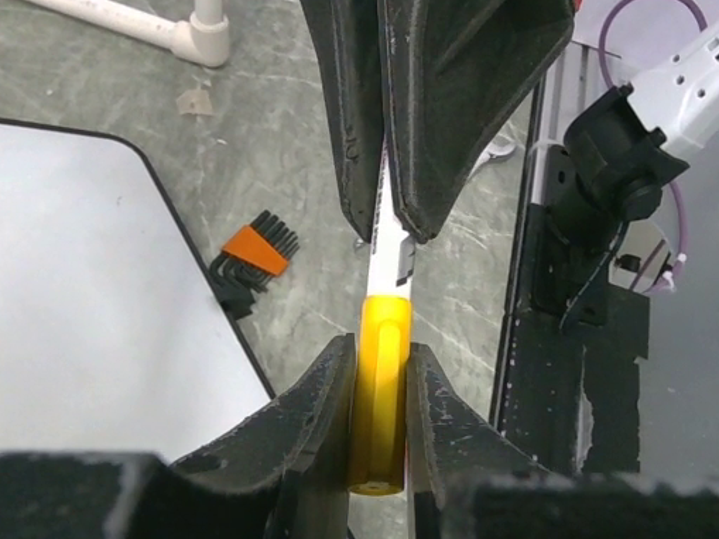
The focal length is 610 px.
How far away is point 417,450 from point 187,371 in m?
0.32

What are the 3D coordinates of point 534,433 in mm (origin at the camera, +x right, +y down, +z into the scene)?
(136, 128, 460)

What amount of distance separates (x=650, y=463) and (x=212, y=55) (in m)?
0.53

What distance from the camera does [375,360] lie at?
0.13 meters

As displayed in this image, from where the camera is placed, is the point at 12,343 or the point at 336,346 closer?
the point at 336,346

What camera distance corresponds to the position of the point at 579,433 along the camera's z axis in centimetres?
46.2

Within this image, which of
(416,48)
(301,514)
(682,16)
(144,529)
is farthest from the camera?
(682,16)

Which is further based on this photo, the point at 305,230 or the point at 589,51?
the point at 589,51

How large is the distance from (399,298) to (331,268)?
381mm

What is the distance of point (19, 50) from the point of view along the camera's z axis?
579mm

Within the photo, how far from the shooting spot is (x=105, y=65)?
586 mm

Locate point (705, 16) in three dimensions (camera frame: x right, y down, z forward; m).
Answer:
(0.388, -0.284, 0.655)

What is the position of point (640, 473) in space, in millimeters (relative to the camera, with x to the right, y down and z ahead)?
(218, 159, 451)

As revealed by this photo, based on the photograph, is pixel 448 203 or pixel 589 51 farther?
pixel 589 51

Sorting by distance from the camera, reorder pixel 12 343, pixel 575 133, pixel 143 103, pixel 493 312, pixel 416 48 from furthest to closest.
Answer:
pixel 143 103 > pixel 493 312 > pixel 575 133 > pixel 12 343 > pixel 416 48

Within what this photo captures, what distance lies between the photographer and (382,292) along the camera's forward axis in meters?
0.13

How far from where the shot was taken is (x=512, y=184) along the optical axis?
0.59 metres

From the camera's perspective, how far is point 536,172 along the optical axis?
1.989 feet

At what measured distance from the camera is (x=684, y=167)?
17.46 inches

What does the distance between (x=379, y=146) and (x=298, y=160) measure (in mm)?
430

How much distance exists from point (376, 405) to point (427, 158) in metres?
0.05

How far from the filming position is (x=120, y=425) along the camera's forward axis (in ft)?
1.11

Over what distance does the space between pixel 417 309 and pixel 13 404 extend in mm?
293
